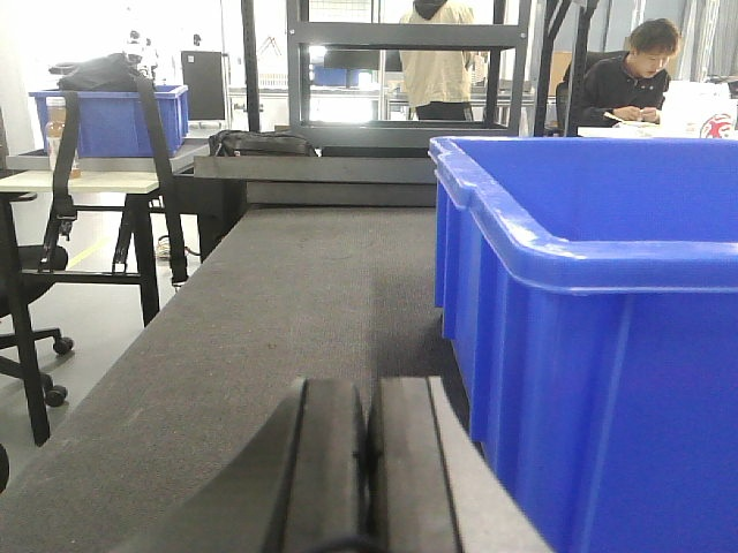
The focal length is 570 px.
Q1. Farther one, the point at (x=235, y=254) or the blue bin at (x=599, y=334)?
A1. My answer is the point at (x=235, y=254).

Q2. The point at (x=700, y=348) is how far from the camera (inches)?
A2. Approximately 8.5 in.

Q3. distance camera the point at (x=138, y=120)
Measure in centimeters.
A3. 148.4 cm, roughly.

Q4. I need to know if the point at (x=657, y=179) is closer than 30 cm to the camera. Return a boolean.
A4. false

